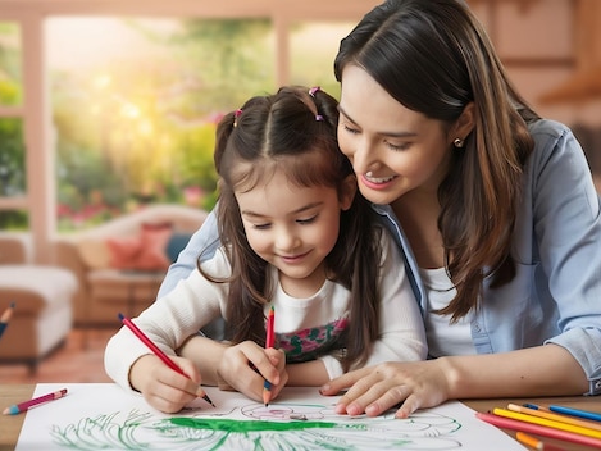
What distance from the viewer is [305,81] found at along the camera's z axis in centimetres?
676

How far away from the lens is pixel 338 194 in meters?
1.28

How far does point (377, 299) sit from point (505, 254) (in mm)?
193

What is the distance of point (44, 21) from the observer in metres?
6.50

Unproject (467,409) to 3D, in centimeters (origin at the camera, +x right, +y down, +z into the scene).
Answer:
(20, 22, 109)

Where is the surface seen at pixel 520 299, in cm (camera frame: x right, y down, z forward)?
(33, 11, 133)

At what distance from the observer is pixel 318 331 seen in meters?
1.31

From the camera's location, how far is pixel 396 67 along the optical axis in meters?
1.14

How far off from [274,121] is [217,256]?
23 centimetres

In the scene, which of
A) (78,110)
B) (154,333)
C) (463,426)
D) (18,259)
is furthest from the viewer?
(78,110)

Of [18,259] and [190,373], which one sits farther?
[18,259]

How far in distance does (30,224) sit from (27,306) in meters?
2.00

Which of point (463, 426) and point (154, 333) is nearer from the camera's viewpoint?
point (463, 426)

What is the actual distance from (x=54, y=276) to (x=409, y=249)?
14.0ft

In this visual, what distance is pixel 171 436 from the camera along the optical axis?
3.18 feet

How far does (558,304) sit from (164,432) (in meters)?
0.60

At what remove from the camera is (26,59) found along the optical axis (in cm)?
639

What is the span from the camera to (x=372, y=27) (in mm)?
1204

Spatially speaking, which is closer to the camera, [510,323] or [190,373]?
[190,373]

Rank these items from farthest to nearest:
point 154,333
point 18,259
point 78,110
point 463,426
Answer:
point 78,110 → point 18,259 → point 154,333 → point 463,426

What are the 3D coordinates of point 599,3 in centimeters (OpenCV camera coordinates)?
(212, -158, 639)

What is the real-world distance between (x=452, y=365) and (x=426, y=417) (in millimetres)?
106

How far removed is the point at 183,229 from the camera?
20.9ft
